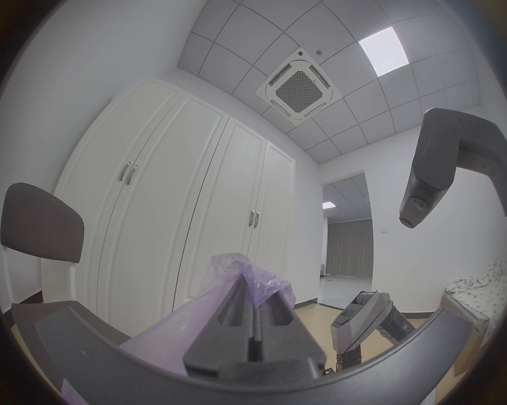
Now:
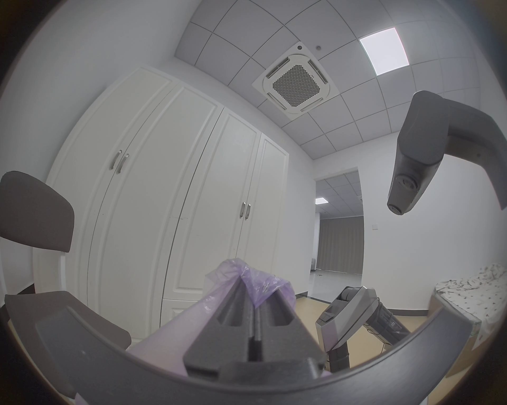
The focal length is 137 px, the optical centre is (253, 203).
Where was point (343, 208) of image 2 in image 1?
[351, 211]
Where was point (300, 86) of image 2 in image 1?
[303, 92]
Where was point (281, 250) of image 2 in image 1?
[290, 257]
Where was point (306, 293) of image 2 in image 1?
[315, 299]
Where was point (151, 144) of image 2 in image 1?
[160, 156]
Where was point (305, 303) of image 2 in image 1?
[315, 309]
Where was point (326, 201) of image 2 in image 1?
[334, 205]
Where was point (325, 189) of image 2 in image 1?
[332, 193]
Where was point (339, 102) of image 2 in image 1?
[343, 105]
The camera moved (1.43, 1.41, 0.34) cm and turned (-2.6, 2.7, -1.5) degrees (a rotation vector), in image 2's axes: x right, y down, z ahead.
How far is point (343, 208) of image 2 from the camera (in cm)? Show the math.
Same point in image 1: (351, 211)
Lens distortion: too large to triangulate
Estimated depth ≈ 537.2 cm
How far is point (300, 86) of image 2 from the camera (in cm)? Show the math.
Same point in image 1: (303, 92)
Lens distortion: too large to triangulate
Estimated depth ≈ 147.9 cm
